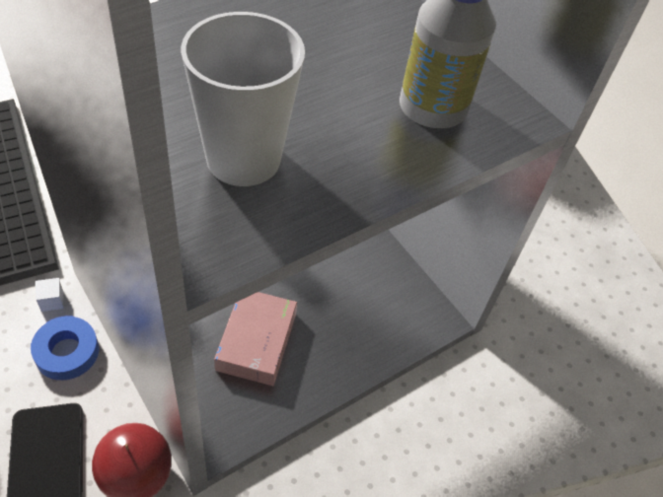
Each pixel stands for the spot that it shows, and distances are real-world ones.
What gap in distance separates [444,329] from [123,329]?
36.3cm

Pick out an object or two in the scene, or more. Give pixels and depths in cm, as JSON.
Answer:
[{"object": "cup", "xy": [243, 113], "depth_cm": 44.6}, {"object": "box", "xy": [256, 337], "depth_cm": 76.0}, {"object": "block", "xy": [49, 295], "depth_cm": 78.6}]

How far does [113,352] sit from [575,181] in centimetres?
64.7

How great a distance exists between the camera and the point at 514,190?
2.193 feet

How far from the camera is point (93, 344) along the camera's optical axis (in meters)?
0.762

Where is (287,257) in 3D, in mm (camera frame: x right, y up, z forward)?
(-29, -6, 478)

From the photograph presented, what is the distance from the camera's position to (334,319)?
0.814 meters

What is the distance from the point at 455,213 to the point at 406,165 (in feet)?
0.774

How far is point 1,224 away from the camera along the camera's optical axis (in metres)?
0.847

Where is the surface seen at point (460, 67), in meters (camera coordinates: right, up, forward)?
(0.092, 0.130, 0.521)

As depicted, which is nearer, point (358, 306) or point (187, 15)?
point (187, 15)

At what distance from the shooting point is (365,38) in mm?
628

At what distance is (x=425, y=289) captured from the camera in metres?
0.850

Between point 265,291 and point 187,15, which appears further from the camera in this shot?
point 265,291

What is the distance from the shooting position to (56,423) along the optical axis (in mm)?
717

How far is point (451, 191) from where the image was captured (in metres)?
0.536

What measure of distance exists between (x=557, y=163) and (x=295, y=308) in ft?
1.049
